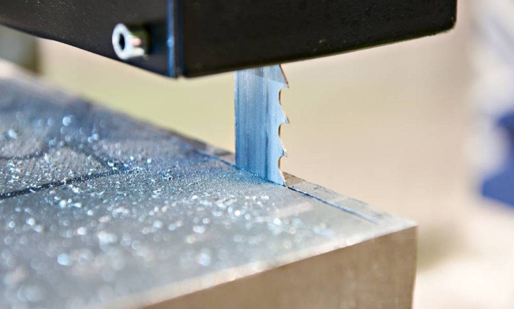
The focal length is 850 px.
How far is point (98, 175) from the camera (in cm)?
59.3
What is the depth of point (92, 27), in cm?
51.0
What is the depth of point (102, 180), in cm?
58.1
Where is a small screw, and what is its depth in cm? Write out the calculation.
Position in the image: (129, 41)
Endpoints: (112, 32), (147, 52)
Size in pixels = sqrt((147 - 112)^2 + (52 - 32)^2) = 40 px
Physical size: about 2.2 cm
Distance from the camera = focal length * physical size / size in pixels = 850 * 2.2 / 40 = 46.8 cm
